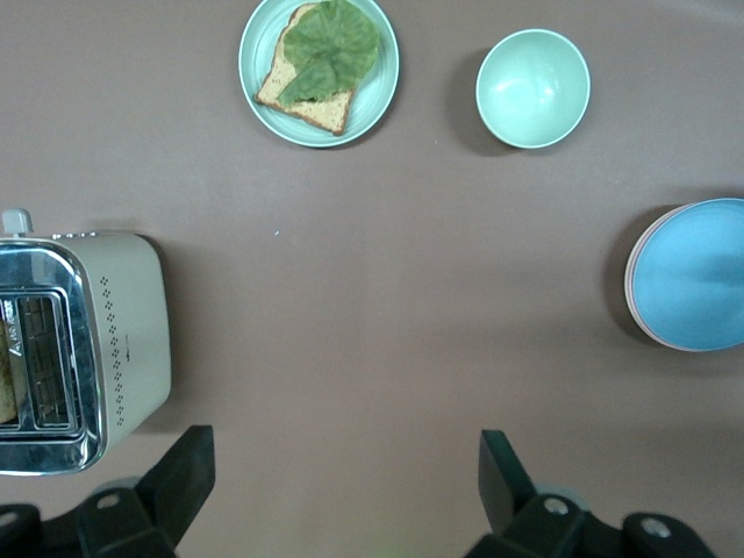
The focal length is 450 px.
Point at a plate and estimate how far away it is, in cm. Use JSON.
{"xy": [686, 264], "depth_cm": 59.1}
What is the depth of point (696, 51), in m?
0.57
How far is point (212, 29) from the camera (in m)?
0.57
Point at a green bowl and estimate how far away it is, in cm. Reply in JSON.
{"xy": [533, 84], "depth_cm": 56.3}
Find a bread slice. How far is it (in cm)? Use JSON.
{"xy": [329, 115], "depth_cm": 56.1}
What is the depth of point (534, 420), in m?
0.64
